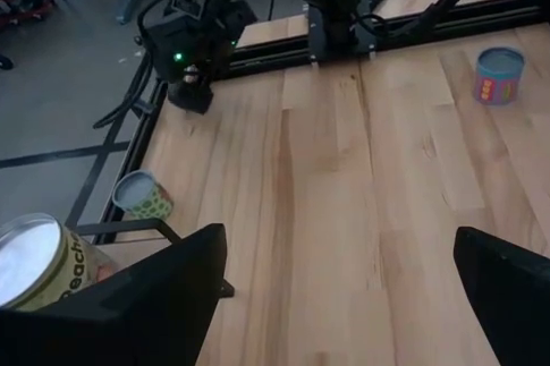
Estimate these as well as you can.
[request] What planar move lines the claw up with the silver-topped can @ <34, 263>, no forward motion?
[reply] left 0.186 metres, then down 0.070 metres
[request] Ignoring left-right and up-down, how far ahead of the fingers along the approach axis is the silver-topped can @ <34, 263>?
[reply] 0.099 metres
